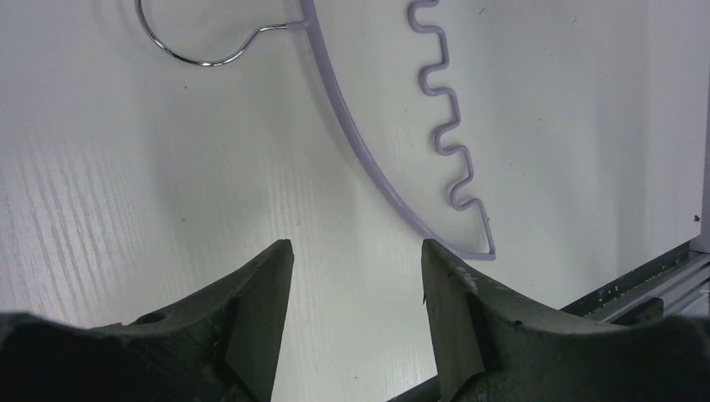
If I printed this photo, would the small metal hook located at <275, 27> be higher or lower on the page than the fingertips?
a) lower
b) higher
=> b)
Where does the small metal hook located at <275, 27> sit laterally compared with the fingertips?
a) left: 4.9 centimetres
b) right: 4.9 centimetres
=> a)
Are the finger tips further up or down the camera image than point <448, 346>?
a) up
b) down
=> a)
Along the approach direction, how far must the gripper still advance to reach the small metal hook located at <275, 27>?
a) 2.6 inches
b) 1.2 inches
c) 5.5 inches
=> c)
